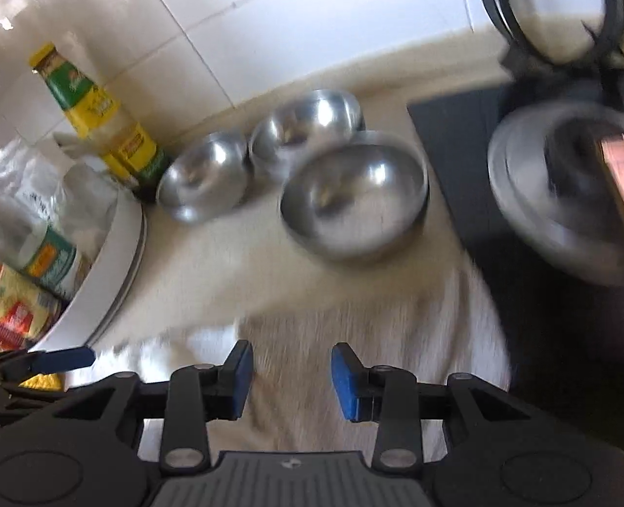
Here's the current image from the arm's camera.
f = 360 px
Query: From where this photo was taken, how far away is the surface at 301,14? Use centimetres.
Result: 35.5 cm
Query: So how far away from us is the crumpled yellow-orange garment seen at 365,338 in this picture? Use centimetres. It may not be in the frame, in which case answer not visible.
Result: not visible
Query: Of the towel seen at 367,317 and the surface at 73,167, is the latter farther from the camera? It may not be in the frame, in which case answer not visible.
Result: yes
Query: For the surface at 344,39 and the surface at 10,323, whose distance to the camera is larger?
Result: the surface at 344,39
